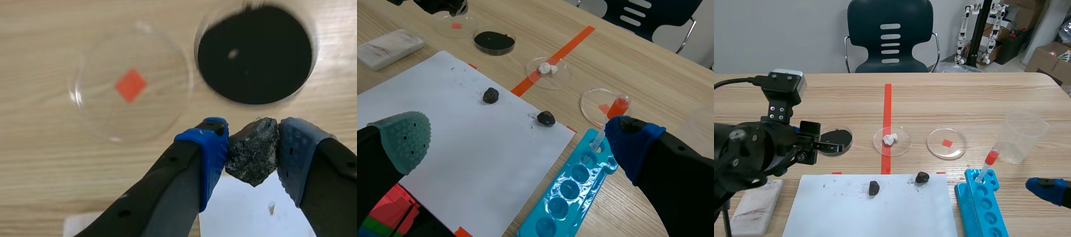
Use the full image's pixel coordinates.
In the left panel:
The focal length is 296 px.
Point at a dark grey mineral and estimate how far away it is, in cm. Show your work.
Location: (251, 151)
Opposite edges: (248, 183), (256, 119)
Apparent span = sqrt((256 - 248)^2 + (183 - 119)^2) = 64 px
Actual span ≈ 3.2 cm
Distance = focal length * actual span / apparent span = 296 * 3.2 / 64 = 14.8 cm
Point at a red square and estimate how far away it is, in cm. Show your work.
Location: (130, 84)
Opposite edges: (121, 95), (140, 75)
Apparent span = sqrt((140 - 121)^2 + (95 - 75)^2) = 28 px
Actual span ≈ 2.0 cm
Distance = focal length * actual span / apparent span = 296 * 2.0 / 28 = 21.1 cm
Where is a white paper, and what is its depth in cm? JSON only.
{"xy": [277, 233], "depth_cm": 19.6}
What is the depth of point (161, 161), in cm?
10.5
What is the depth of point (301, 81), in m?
0.21
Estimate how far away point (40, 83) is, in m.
0.22
